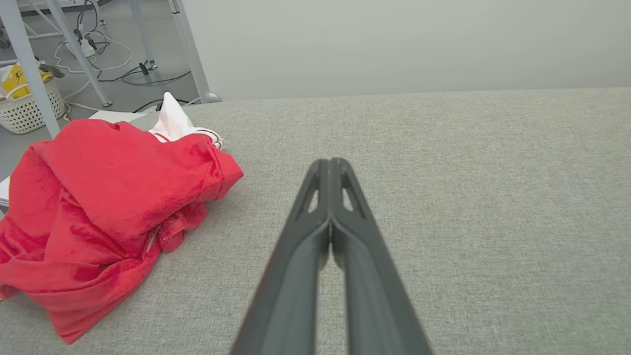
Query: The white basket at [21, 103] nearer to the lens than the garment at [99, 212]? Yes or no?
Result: no
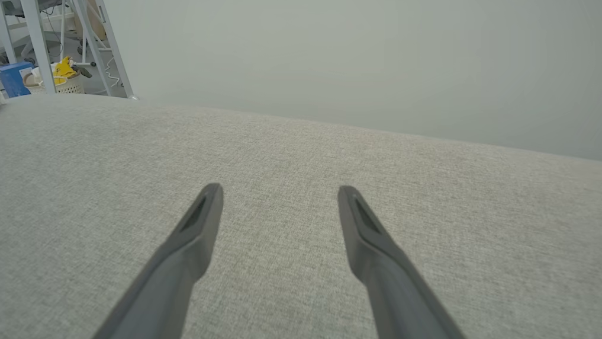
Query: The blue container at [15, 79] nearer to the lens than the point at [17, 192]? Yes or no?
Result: no
